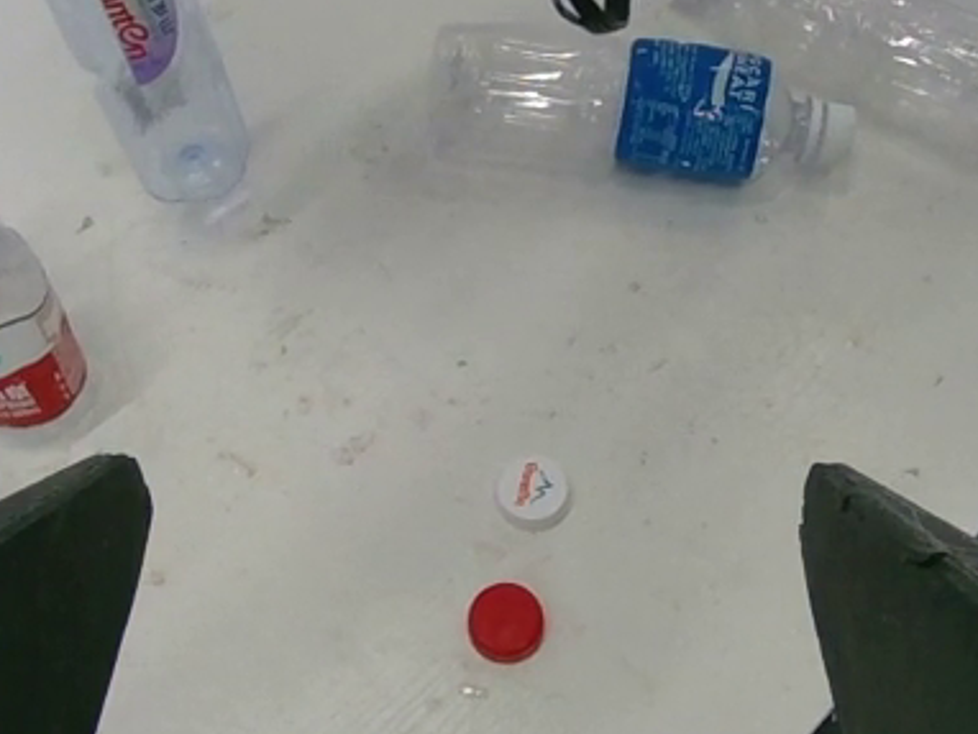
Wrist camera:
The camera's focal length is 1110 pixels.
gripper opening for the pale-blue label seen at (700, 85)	67 millimeters.
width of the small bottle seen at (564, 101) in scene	64 millimeters.
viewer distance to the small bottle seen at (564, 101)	606 millimeters.
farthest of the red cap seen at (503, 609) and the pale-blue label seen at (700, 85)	The pale-blue label.
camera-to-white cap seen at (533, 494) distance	485 millimeters.
